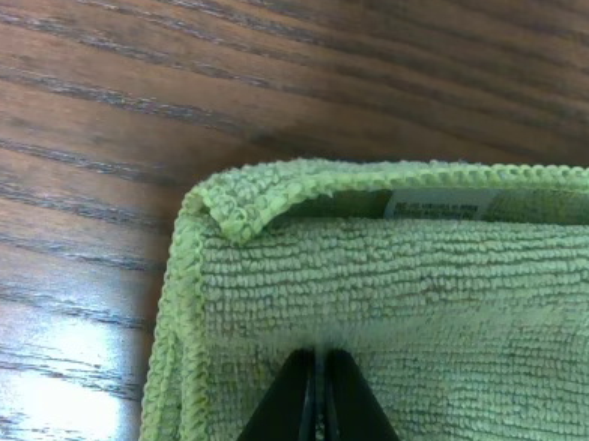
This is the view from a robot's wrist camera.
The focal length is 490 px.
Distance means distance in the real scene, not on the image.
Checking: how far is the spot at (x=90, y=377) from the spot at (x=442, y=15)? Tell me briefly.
101 mm
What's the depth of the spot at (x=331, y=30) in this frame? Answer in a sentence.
Its depth is about 96 mm.
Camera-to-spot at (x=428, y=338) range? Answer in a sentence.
That's 91 mm.
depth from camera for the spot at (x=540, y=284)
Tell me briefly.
Close to 89 mm.
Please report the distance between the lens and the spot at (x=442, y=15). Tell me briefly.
97 mm.
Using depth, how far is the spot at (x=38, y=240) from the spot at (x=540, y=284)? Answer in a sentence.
The distance is about 95 mm.
